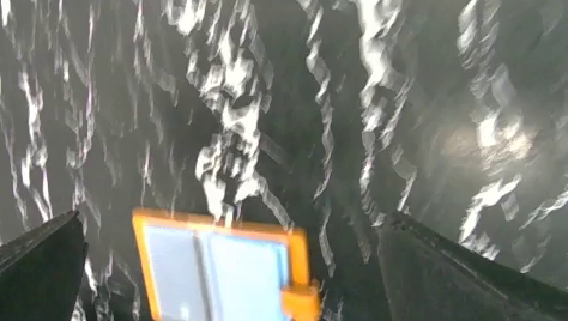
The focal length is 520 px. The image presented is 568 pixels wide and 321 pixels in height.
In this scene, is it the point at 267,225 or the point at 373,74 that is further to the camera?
the point at 267,225

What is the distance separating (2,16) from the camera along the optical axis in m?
0.432

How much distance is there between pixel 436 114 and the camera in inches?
12.20

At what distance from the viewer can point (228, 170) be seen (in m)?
0.386

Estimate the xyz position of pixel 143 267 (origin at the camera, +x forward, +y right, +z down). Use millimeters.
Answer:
(458, -127, 96)

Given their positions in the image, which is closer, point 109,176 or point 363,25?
point 363,25

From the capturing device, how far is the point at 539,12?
272 millimetres

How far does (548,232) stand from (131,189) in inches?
12.12

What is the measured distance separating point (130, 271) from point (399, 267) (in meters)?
0.387

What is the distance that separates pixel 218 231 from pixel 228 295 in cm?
5.3

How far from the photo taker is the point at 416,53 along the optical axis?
0.302 m

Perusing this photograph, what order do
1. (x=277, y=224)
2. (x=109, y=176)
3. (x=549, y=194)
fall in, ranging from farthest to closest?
(x=109, y=176), (x=277, y=224), (x=549, y=194)

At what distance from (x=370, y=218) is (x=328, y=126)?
0.222ft

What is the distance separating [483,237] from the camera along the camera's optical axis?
1.060ft

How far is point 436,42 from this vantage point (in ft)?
0.973

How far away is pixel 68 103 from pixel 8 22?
9.0cm

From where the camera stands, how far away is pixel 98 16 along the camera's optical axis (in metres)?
0.388

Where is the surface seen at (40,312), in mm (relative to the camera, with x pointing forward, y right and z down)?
(108, -53, 33)

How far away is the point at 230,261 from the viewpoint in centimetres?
39.7

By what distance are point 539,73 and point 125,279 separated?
378 mm

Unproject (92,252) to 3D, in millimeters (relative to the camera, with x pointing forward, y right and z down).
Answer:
(485, -184, 88)

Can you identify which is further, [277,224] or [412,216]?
[277,224]

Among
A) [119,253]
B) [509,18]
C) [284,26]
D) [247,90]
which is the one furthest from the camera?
[119,253]
